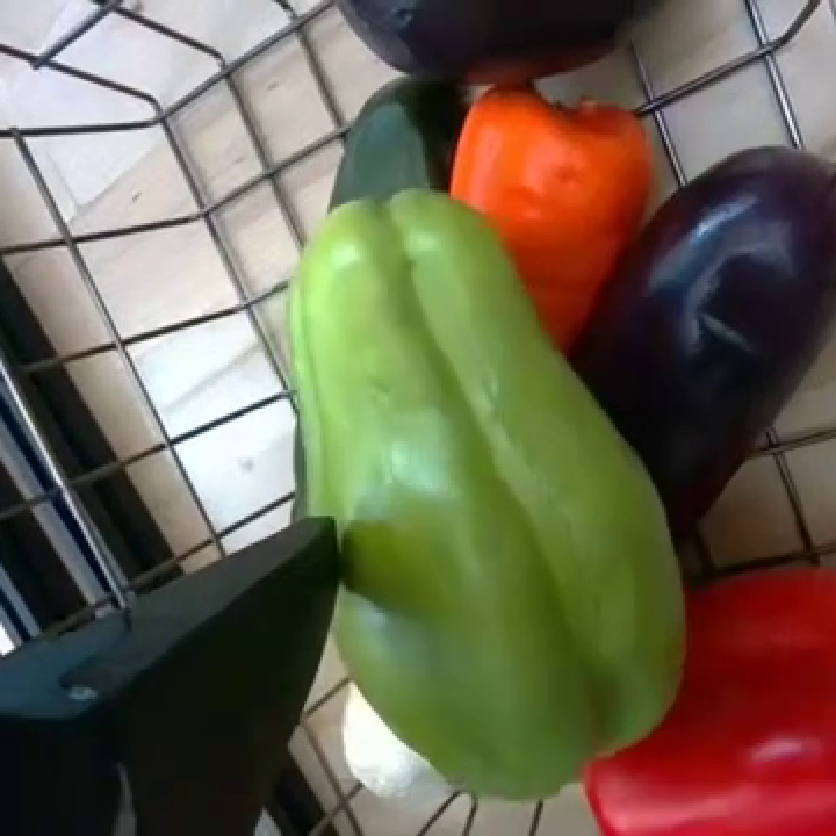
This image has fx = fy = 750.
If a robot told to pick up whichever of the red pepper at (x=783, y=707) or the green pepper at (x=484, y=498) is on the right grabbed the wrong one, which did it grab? the green pepper
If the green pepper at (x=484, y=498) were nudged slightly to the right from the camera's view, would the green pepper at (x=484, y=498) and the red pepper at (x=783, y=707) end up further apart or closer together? closer together
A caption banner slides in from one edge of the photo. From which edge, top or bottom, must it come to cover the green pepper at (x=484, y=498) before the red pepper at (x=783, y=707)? top
